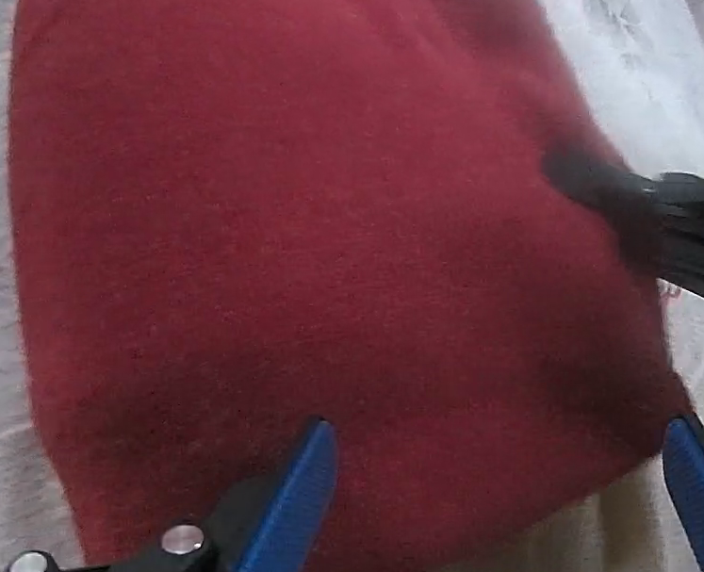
The camera is separated from the point at (603,522) by 27 centimetres.
The photo places the point at (52,438) at a depth of 15 centimetres.
Looking through the camera, the point at (144,291) is about 16 centimetres away.
Ranking the point at (62,282) and the point at (481,561) by depth, the farther comes out as the point at (481,561).
Seen from the camera, the point at (594,17) lies at a depth of 38 centimetres.
